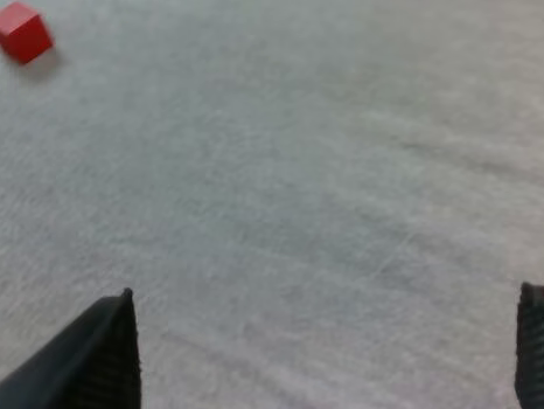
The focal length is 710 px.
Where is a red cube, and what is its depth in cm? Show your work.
Pixel: (16, 26)
Edge pixels: (4, 7), (37, 56)
Size in the image = sqrt((37 - 4)^2 + (56 - 7)^2) = 59 px
Real size: about 5.5 cm
Depth = focal length * real size / size in the image = 710 * 5.5 / 59 = 66.2 cm
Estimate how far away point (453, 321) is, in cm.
46.8
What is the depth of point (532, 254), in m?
0.493
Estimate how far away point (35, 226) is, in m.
0.561
